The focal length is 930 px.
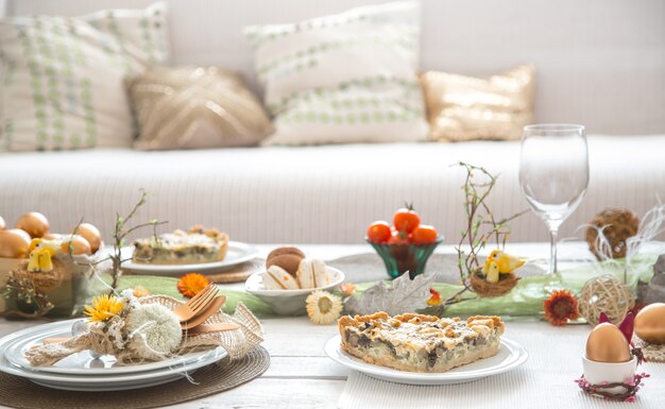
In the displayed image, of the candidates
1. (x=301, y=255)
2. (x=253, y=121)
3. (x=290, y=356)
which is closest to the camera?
(x=290, y=356)

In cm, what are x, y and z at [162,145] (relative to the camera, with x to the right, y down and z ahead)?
(-57, -20, 312)

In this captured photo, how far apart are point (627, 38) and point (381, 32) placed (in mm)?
892

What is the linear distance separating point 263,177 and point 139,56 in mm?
1006

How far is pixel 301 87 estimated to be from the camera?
10.5ft

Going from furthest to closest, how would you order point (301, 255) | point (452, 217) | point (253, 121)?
point (253, 121) → point (452, 217) → point (301, 255)

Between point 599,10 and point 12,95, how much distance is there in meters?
2.07

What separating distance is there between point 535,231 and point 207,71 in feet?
4.44

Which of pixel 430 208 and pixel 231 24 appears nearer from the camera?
pixel 430 208

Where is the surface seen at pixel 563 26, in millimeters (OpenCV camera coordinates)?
(828, -640, 3330)

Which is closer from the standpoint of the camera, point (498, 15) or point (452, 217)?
point (452, 217)

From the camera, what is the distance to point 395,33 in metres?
3.24

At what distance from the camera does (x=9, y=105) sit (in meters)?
3.15

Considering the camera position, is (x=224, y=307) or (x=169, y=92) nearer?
(x=224, y=307)

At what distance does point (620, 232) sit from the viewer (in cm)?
148

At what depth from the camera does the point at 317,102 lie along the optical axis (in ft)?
10.3

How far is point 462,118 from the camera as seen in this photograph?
10.3 feet

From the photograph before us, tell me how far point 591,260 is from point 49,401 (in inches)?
37.6

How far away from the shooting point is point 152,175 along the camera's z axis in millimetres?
2676

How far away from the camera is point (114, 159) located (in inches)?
113

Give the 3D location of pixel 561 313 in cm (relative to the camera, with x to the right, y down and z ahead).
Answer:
(30, 14, 121)

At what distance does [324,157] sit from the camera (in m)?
2.79

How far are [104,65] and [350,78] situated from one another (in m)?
0.87
